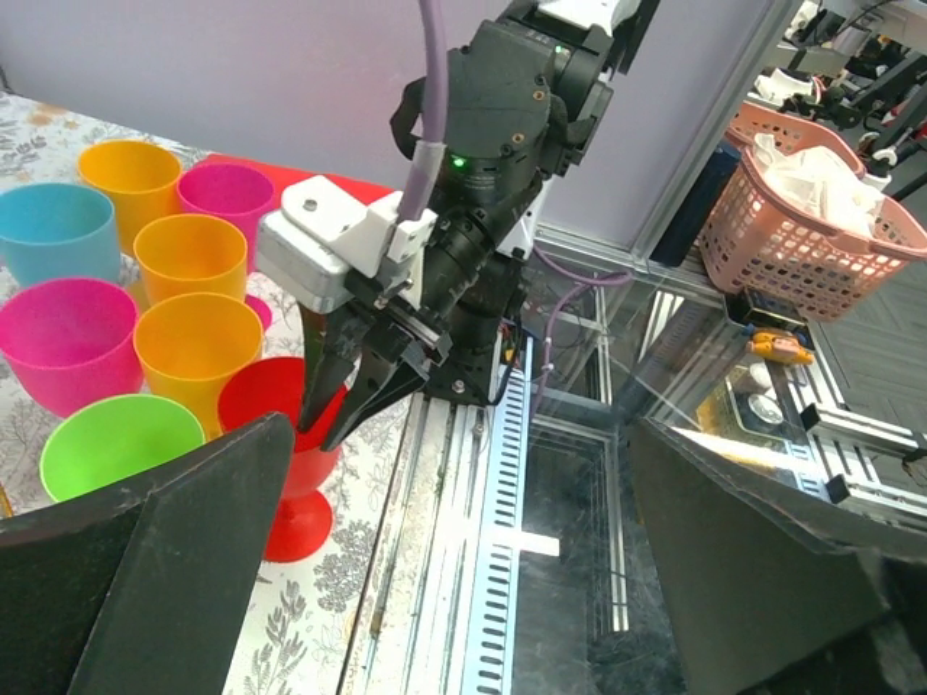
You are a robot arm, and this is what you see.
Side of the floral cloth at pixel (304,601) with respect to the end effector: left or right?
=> Left.
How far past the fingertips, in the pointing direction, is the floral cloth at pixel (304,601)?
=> 5.3 centimeters.
